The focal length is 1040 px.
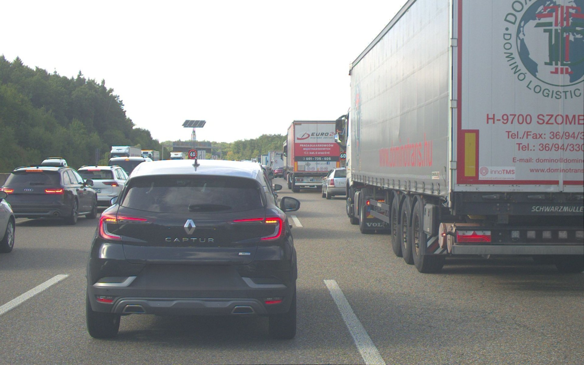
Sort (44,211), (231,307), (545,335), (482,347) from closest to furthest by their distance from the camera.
(231,307), (482,347), (545,335), (44,211)

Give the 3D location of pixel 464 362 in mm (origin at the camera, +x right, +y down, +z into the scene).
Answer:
(1382, 1446, 8277)

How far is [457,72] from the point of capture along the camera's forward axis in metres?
11.7

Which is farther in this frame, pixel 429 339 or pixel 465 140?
pixel 465 140

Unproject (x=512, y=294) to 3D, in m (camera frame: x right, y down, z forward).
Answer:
(2.59, 1.35, 12.15)

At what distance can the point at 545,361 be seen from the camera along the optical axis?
832 centimetres

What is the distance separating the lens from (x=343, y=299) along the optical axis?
39.0 ft

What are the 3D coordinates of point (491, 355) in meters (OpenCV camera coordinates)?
(1.66, 1.44, 8.58)

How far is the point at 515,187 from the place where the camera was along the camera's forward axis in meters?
11.7

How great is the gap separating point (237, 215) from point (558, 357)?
9.41 feet

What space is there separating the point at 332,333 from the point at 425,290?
12.0 ft

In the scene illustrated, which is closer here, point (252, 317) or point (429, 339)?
point (252, 317)

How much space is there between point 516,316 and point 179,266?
14.1ft

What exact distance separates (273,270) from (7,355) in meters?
2.19

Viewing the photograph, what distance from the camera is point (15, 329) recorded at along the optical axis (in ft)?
31.5

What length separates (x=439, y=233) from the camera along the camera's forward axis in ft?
44.3

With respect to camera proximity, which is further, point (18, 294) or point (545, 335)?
point (18, 294)

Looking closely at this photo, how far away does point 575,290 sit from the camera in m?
13.0

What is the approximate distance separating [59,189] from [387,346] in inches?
684

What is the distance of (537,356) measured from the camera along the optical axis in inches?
337

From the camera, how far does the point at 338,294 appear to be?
12258mm

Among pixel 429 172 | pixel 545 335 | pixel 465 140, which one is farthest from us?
pixel 429 172

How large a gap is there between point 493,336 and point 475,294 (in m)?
2.95
